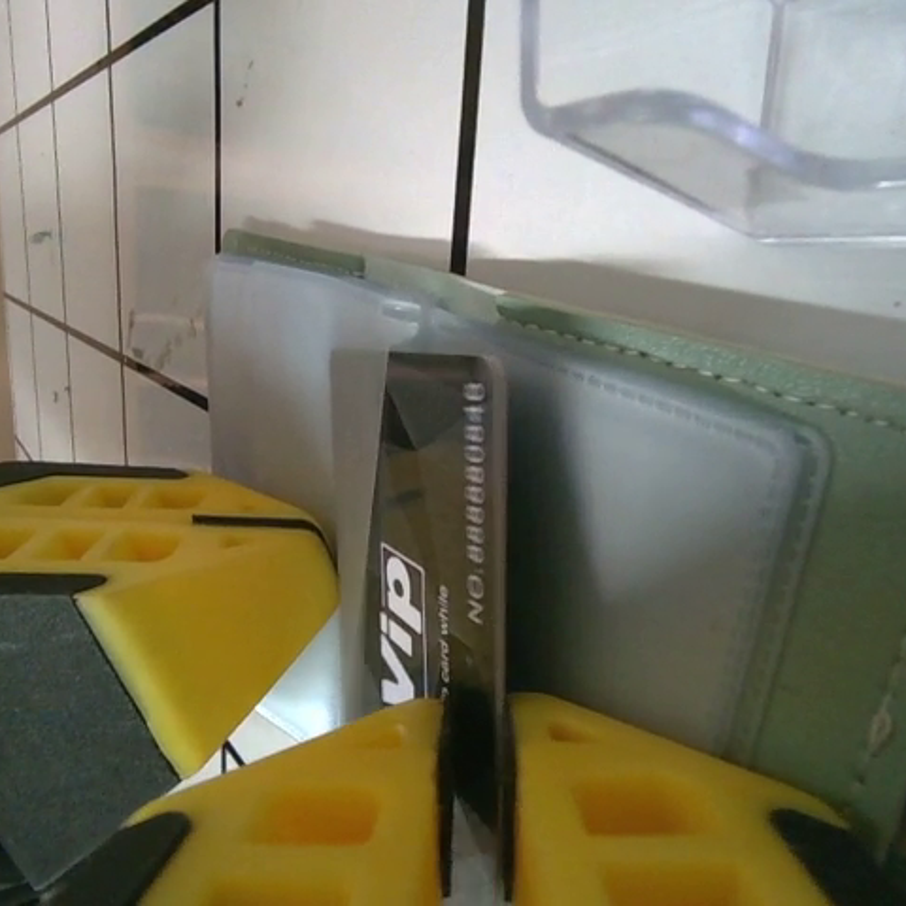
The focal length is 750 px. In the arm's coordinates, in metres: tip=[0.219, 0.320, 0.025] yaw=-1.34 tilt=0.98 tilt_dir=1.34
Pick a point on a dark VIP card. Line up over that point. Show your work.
Dark VIP card: pixel (435, 570)
Going straight down, the gripper lands at: (478, 736)
Error right in the image ≈ -0.004 m
Error up in the image ≈ 0.022 m
Image right, in the arm's axes = (cos(yaw), sin(yaw)) = (cos(-1.34), sin(-1.34)) = (0.229, -0.973)
Image up, in the arm's axes = (-sin(yaw), cos(yaw)) = (0.973, 0.229)
Move = error right × image right + error up × image up = -0.004 × (0.229, -0.973) + 0.022 × (0.973, 0.229) = (0.020, 0.009) m
New position = tip + move = (0.219, 0.320) + (0.020, 0.009) = (0.239, 0.329) m
Distance to move = √(0.020² + 0.009²) = 0.022 m
Lined up before the move (within 0.02 m)? 0.022 ≥ 0.02, so no
